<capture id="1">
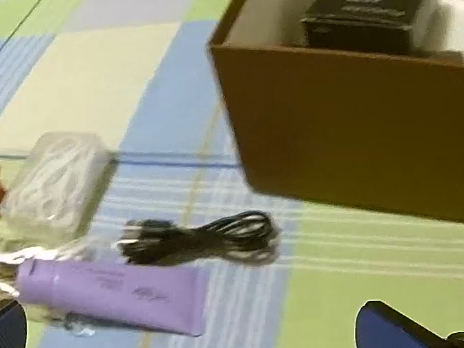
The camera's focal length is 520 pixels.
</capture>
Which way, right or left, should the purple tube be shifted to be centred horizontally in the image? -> right
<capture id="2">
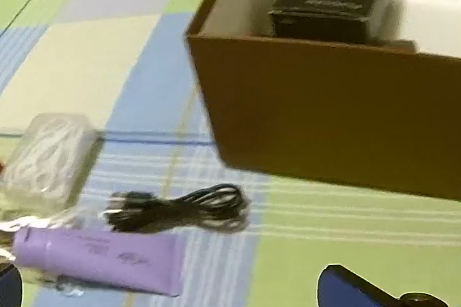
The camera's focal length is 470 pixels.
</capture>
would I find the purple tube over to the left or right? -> left
